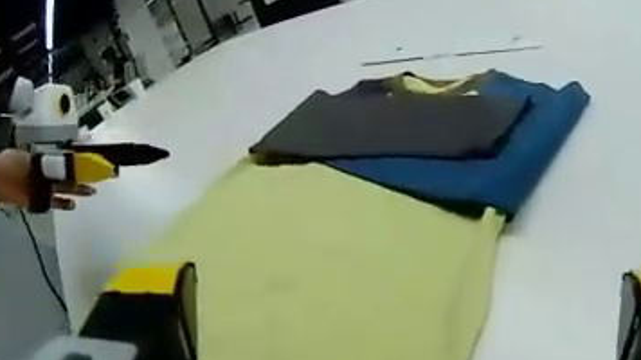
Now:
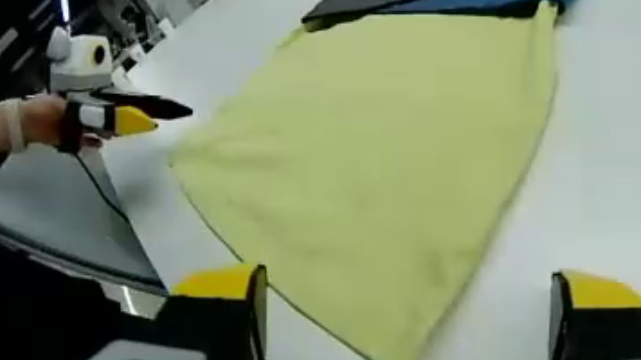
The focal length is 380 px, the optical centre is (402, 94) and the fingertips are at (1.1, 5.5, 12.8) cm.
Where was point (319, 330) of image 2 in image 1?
out of view
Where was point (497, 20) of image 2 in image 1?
[441, 213]
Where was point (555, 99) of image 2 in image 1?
[480, 341]
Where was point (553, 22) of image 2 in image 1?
[498, 233]
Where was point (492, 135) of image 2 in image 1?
out of view
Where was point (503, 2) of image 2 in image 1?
[447, 195]
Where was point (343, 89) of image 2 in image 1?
[273, 264]
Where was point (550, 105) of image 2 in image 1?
[472, 348]
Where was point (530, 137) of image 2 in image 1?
out of view
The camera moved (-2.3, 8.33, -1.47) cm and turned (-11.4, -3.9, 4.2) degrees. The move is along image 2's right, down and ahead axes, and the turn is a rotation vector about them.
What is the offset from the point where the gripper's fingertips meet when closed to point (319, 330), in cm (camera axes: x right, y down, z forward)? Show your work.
Same point in image 1: out of view, so can't triangulate
Depth ≈ 13.8 cm
Right of the camera ≈ -3.6 cm
Down from the camera ≈ 10.2 cm
From the fingertips = (right, down, depth) - fingertips = (-3.6, 10.2, 13.8) - (1.1, 5.5, 12.8) = (-4.7, 4.7, 1.0) cm
Between the fingers? no
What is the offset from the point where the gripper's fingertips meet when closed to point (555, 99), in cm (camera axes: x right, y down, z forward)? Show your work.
Same point in image 1: (480, 341)
Lens distortion: too large to triangulate
Depth ≈ 18.5 cm
Right of the camera ≈ 7.9 cm
Down from the camera ≈ 0.3 cm
From the fingertips = (right, down, depth) - fingertips = (7.9, 0.3, 18.5) - (1.1, 5.5, 12.8) = (6.8, -5.2, 5.7) cm
Between the fingers? no
